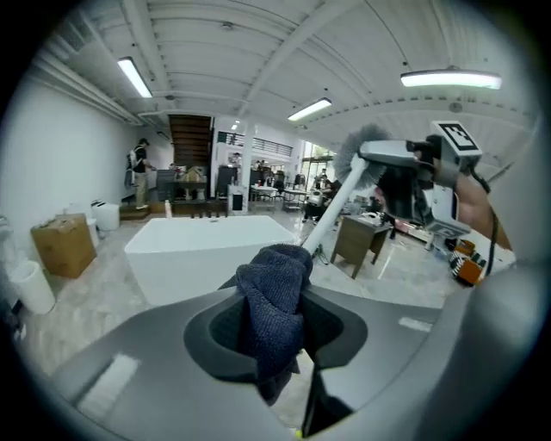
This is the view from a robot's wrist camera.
What distance is the surface at (176, 194) from the camera at in m?
Answer:
Its depth is about 2.84m.
Is the gap between the camera and the white bathtub at (207, 245) smaller than 2m? Reply YES or NO.
Answer:
YES
Of the two, the surface at (287, 101) and the surface at (176, 175), which is closest to the camera?
Answer:
The surface at (287, 101) is closest.
What is the distance between the camera and the surface at (318, 110) in m?
Answer:
The depth is 2.53m.
Compute the depth of the surface at (204, 261) in camera coordinates. Measure in m.
Answer:
Approximately 0.92m.
